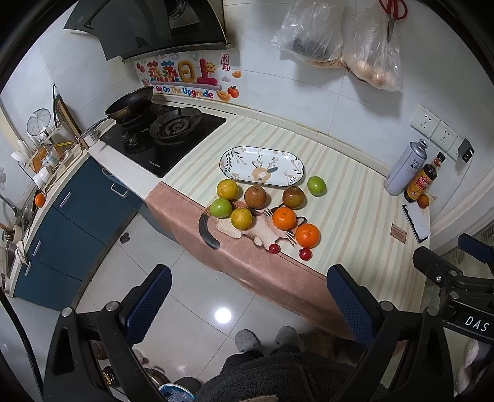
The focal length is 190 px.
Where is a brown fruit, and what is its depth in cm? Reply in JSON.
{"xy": [254, 197], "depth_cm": 50.8}
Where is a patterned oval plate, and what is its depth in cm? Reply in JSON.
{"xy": [242, 164], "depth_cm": 63.2}
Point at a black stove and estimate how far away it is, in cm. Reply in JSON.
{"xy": [129, 137], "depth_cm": 71.7}
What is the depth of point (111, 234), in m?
1.242
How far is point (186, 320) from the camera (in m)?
1.037
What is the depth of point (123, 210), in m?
1.285
